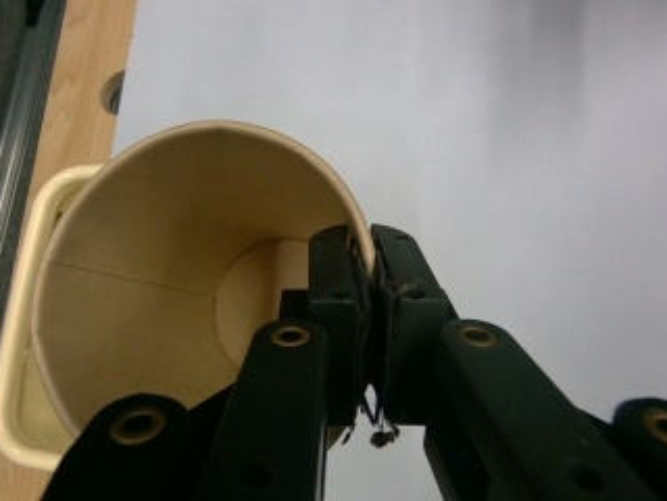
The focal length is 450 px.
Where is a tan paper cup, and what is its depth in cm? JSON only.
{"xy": [178, 251], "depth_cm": 16.7}
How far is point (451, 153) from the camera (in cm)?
37.2
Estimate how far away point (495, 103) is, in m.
0.376
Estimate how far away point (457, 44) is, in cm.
39.2
